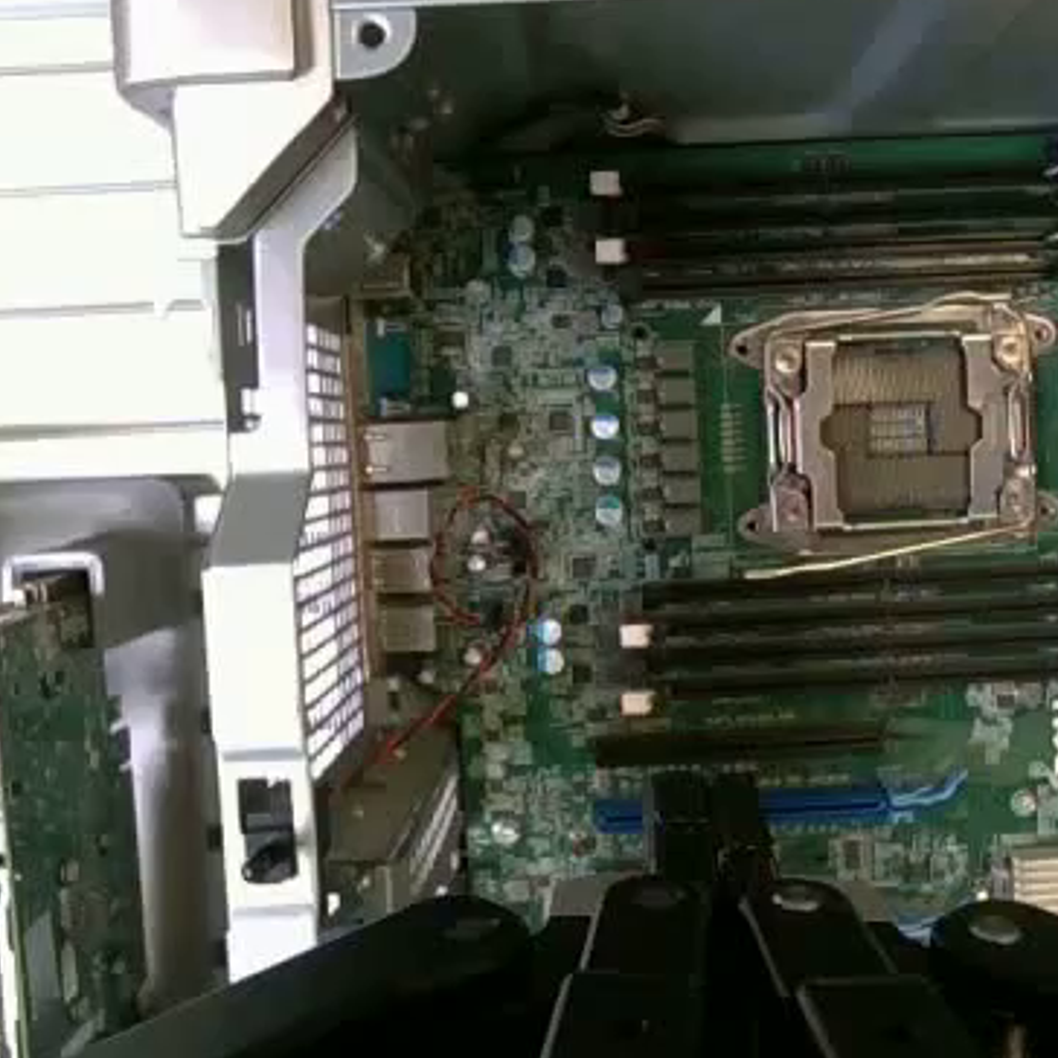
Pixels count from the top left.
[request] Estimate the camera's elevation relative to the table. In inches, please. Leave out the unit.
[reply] 14.4
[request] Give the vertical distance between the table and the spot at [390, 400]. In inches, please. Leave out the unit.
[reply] 0.7
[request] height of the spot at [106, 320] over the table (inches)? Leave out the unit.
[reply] 0.0
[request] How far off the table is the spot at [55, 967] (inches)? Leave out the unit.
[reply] 2.3
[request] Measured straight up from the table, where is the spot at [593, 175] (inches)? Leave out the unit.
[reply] 1.1
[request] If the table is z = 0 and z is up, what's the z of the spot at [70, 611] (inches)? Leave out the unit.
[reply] 1.7
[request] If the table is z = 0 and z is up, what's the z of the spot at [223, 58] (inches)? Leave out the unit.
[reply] 6.3
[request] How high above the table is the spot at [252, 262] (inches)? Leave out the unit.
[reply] 5.6
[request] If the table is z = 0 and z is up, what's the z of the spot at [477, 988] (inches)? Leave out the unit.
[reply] 10.7
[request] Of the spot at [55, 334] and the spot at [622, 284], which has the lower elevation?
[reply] spot at [55, 334]
